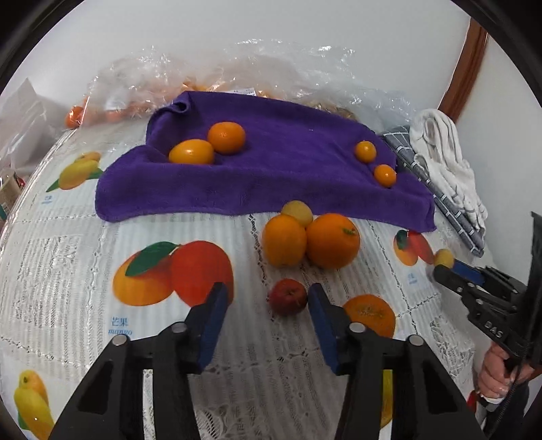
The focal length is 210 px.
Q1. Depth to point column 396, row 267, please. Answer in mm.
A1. The camera sees point column 396, row 267 at a depth of 174 millimeters.

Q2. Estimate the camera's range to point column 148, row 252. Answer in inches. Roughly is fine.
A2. Point column 148, row 252 is at a depth of 5 inches.

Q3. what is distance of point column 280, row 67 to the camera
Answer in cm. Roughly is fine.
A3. The range from the camera to point column 280, row 67 is 29 centimeters.

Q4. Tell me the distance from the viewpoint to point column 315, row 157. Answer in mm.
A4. The camera sees point column 315, row 157 at a depth of 247 millimeters.

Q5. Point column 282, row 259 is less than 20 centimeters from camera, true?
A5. yep

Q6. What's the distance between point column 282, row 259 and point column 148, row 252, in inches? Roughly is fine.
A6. The distance of point column 282, row 259 from point column 148, row 252 is about 4 inches.

